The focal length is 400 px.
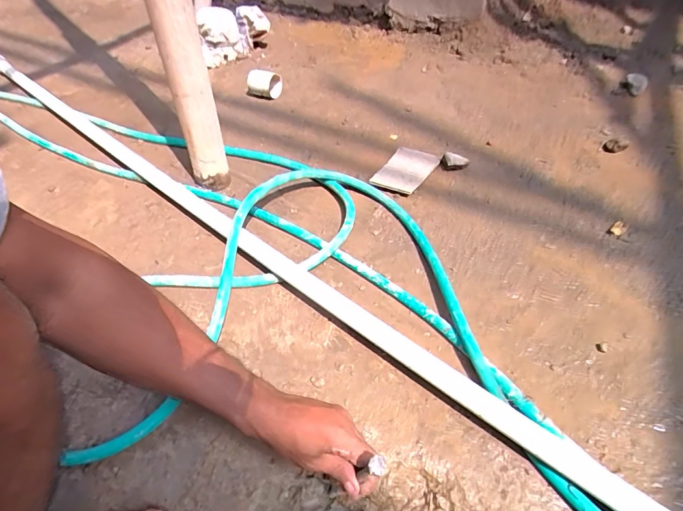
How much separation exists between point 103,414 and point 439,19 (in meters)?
1.406

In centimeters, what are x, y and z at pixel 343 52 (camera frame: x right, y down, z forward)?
(0.5, -68.3, 134.4)

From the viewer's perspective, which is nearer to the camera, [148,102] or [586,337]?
[586,337]

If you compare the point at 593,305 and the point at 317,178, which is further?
the point at 317,178

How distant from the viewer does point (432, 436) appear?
516 millimetres

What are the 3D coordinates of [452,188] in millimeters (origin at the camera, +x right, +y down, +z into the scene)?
(235, -142, 846)

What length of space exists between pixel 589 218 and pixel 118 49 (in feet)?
4.945

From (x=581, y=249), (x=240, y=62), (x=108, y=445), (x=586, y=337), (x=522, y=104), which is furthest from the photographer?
(x=240, y=62)

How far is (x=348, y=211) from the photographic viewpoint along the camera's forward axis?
0.766 meters

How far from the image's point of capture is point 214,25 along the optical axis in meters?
1.225

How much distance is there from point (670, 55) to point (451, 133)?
86.2 cm

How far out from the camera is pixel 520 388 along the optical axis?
1.827ft

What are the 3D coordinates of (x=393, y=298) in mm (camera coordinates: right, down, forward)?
(87, 71, 663)

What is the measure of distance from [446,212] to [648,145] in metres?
0.552

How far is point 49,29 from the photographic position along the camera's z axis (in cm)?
147.4

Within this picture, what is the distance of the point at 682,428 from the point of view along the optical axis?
508mm

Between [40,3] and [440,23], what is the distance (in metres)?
1.636

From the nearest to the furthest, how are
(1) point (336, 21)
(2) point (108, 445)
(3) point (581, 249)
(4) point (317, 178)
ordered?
(2) point (108, 445) → (3) point (581, 249) → (4) point (317, 178) → (1) point (336, 21)

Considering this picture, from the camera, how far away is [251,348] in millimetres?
609

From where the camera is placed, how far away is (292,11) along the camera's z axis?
1.469 meters

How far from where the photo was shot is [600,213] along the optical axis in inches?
30.69

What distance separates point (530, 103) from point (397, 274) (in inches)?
28.59

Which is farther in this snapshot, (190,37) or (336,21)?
(336,21)
